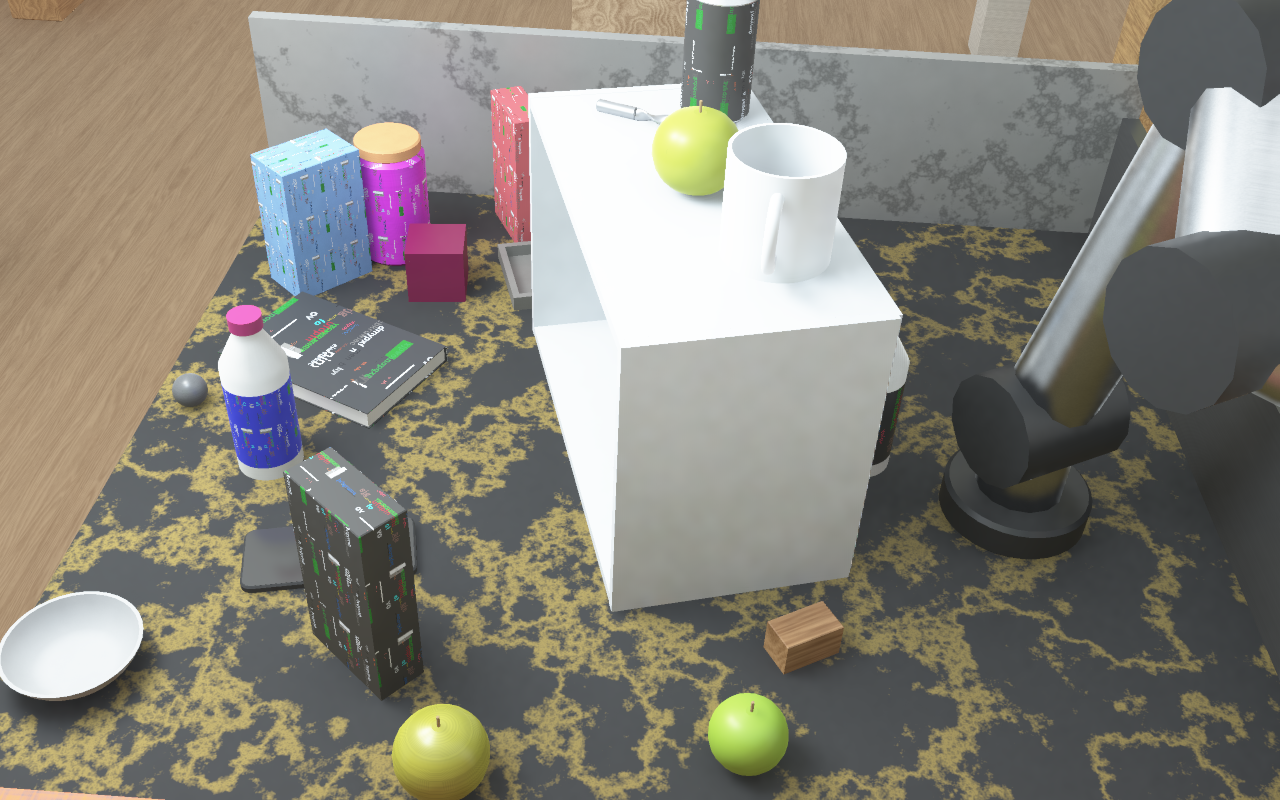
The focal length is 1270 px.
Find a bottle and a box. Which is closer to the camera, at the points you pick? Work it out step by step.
Bottle: at (259, 397), depth ≈ 113.7 cm
Box: at (313, 212), depth ≈ 138.1 cm
Compare the depths: 113.7 < 138.1
Closer: bottle
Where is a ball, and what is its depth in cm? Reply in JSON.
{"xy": [190, 390], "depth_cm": 125.5}
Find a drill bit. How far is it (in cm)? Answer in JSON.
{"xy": [627, 111], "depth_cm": 118.7}
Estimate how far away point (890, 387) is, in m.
1.166
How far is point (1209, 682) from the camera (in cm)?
105.1
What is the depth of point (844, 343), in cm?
95.6
